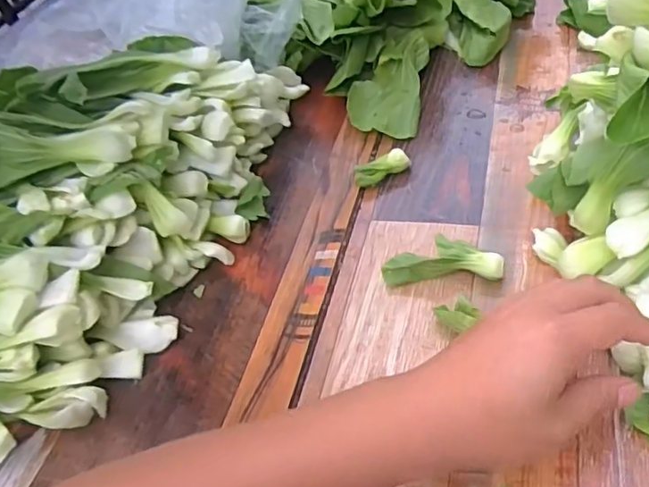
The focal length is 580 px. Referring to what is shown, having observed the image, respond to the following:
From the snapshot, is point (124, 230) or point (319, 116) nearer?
point (124, 230)

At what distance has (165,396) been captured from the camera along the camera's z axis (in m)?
0.443

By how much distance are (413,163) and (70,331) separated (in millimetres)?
309

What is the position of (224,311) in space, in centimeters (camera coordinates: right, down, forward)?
(-7.6, 5.3, 48.6)

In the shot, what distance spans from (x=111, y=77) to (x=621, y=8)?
18.14 inches

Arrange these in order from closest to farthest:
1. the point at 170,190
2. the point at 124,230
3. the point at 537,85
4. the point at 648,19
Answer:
the point at 648,19 → the point at 124,230 → the point at 170,190 → the point at 537,85

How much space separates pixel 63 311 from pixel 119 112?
0.166m

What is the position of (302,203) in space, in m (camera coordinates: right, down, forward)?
(-0.018, -0.038, 0.548)

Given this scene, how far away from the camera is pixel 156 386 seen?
0.451 m

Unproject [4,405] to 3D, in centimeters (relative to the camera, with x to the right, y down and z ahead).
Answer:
(-20.5, 10.4, 43.1)

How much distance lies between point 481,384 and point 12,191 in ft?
1.288

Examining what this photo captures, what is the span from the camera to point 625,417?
1.146 feet

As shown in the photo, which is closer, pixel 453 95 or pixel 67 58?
pixel 453 95

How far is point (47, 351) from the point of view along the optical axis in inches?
17.69

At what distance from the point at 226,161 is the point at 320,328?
18.5cm

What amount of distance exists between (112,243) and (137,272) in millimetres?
29

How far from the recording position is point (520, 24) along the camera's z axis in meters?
0.682

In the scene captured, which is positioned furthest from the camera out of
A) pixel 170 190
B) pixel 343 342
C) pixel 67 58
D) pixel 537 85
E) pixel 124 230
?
pixel 67 58

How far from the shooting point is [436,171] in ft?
1.765

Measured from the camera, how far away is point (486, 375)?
0.287 m

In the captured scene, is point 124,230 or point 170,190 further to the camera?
point 170,190

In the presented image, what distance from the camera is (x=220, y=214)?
537 mm

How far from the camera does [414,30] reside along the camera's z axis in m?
0.627
